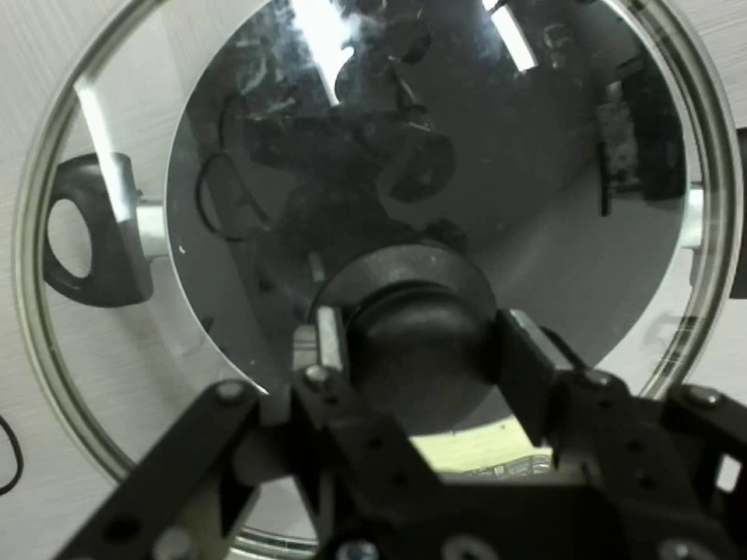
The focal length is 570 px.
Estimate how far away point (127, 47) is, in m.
0.184
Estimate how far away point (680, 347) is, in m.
0.224
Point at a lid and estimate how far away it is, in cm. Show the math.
Position in the image: (282, 137)
Endpoints: (15, 256), (736, 147)
Size in pixels = sqrt((736 - 15)^2 + (256 - 147)^2) = 729 px
Real size: about 25.3 cm
Distance = focal length * real size / size in pixels = 570 * 25.3 / 729 = 19.8 cm
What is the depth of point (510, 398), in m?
0.158
